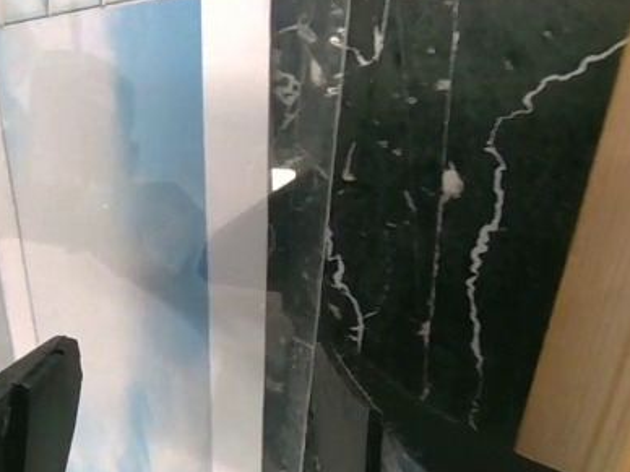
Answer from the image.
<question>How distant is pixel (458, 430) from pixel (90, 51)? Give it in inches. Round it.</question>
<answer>roughly 4 in</answer>
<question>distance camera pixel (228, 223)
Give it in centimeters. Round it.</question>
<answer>roughly 15 cm</answer>
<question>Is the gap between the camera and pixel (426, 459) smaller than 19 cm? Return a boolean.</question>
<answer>true</answer>
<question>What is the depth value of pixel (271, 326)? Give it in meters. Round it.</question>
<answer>roughly 0.16 m</answer>
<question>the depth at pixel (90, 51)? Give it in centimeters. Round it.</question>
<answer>roughly 15 cm</answer>
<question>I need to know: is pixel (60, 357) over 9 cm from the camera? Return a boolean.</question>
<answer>true</answer>
